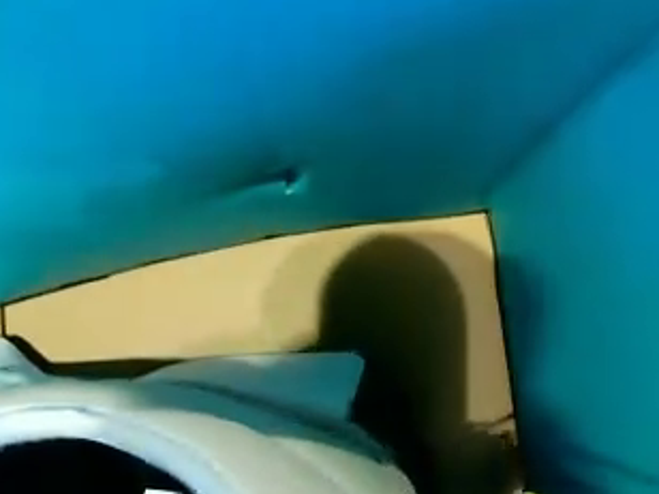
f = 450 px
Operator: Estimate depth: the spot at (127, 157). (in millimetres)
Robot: The spot at (127, 157) sits about 88mm away.
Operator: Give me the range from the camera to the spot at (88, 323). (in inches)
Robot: The depth is 6.3in.
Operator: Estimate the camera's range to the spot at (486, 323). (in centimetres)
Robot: Roughly 15.1cm from the viewpoint.
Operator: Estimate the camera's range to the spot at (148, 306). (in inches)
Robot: Roughly 6.3in.
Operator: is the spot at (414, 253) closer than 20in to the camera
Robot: yes
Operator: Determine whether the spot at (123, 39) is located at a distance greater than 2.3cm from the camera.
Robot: yes
